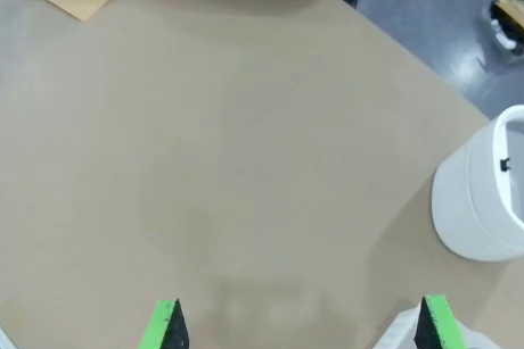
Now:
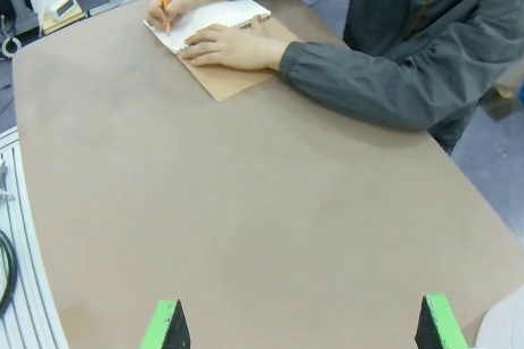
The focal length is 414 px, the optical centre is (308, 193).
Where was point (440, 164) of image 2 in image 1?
[348, 21]
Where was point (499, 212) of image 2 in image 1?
[419, 55]
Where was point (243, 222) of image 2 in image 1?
[144, 144]
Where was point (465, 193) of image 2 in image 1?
[382, 46]
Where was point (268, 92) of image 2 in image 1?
out of view
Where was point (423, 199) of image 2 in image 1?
[337, 63]
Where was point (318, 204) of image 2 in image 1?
[220, 98]
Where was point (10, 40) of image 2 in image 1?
out of view
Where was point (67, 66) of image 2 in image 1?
out of view
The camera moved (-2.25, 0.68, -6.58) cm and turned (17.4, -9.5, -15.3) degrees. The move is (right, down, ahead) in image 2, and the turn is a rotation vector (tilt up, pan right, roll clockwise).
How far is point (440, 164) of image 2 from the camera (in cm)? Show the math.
Match in image 1: (348, 21)
Lens distortion: too large to triangulate
Estimated depth ≈ 60.8 cm
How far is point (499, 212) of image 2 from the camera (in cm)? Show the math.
Match in image 1: (419, 55)
Lens distortion: too large to triangulate
Estimated depth ≈ 164.2 cm
